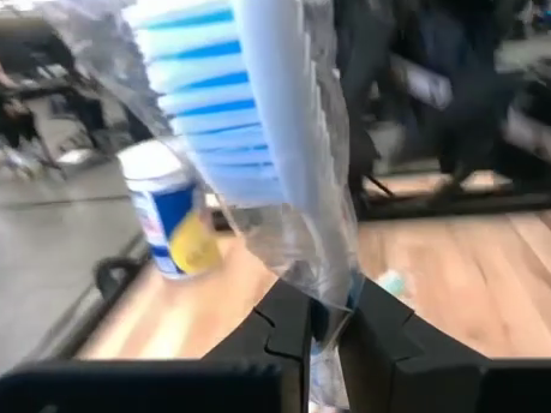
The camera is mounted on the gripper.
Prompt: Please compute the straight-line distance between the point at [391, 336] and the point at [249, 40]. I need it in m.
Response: 0.05

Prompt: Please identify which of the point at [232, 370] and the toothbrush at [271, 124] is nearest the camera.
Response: point at [232, 370]

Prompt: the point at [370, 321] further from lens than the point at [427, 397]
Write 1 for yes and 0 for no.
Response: 1

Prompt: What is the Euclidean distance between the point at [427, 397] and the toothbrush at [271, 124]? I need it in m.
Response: 0.05

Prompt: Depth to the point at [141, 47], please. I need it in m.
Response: 0.07

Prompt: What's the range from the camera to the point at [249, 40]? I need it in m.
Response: 0.06

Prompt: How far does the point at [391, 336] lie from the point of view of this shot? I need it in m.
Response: 0.06

